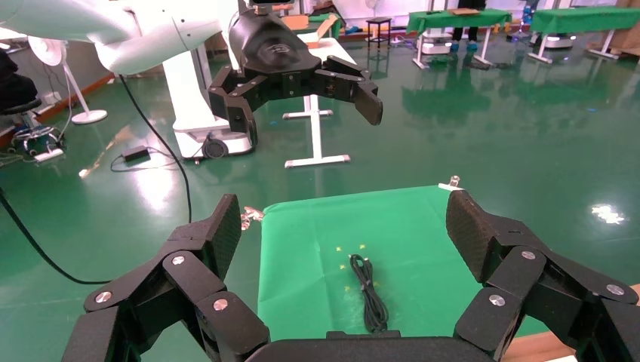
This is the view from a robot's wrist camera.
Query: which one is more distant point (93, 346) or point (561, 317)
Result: Point (561, 317).
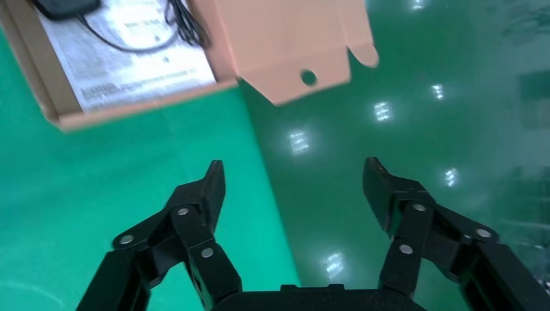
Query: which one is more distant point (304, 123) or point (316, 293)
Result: Point (304, 123).
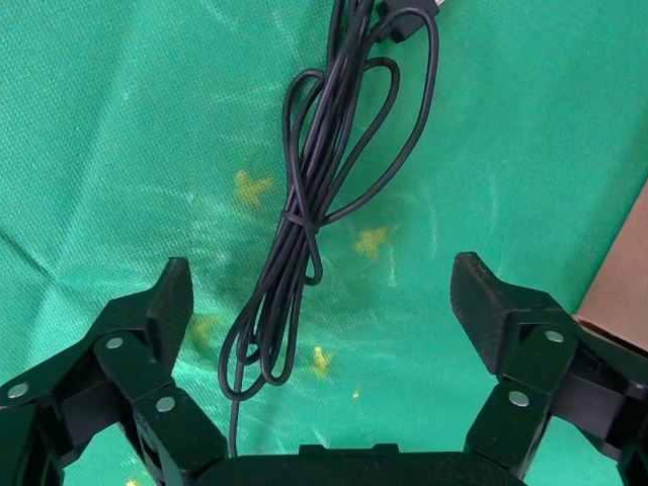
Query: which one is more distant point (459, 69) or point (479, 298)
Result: Point (459, 69).
